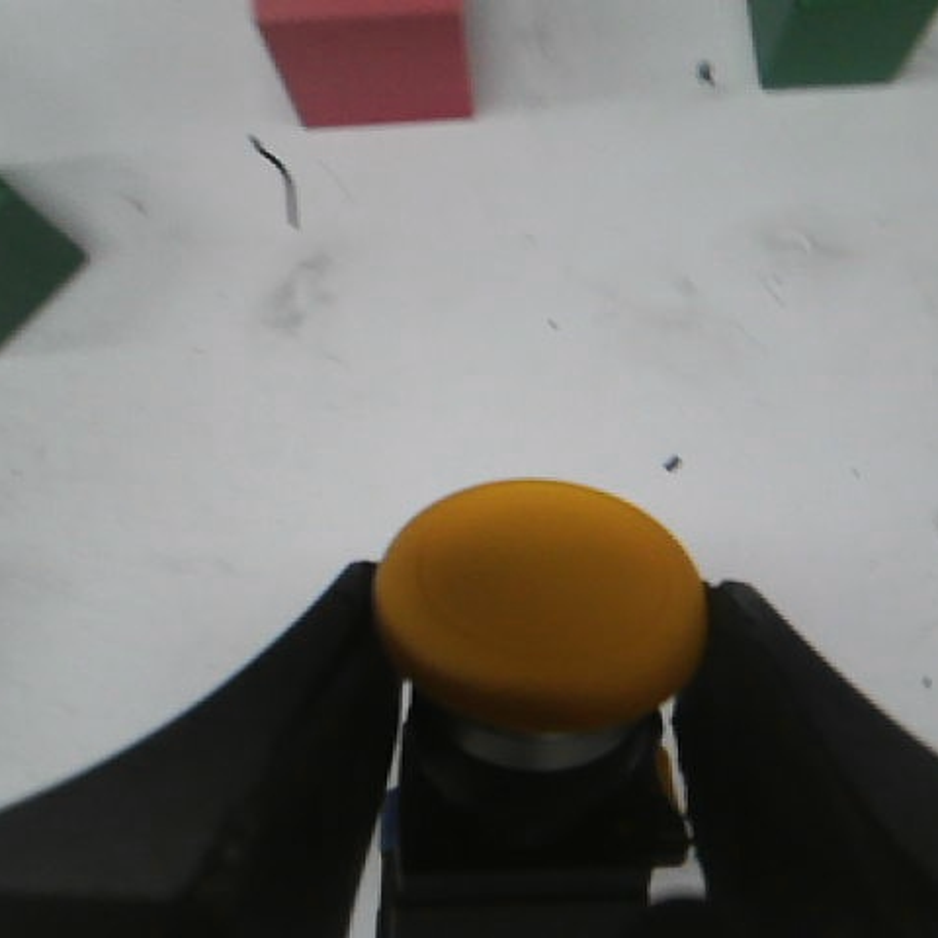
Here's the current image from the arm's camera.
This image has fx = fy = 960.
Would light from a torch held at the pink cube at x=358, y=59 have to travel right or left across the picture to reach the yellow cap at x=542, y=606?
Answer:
right
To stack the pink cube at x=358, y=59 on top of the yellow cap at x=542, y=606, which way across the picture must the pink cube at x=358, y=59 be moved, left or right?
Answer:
right
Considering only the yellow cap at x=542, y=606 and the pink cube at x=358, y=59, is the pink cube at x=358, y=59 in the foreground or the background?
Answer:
the background
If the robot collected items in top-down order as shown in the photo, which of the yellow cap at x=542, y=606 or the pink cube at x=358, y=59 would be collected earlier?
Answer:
the pink cube
